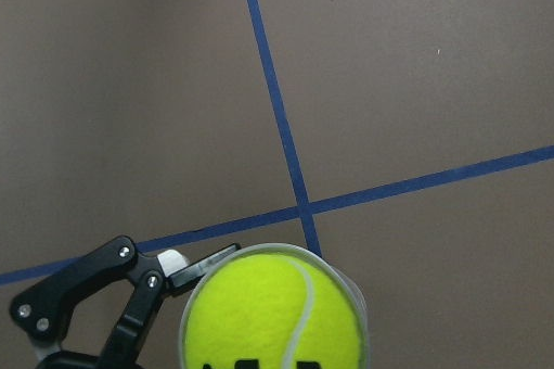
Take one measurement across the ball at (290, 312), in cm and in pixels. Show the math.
Real size ≈ 6.8 cm
Edge pixels: (184, 312), (364, 312)
Apparent size = 364 − 184 = 180 px
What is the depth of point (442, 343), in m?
0.366
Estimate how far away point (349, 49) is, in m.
0.454
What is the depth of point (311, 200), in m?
0.422
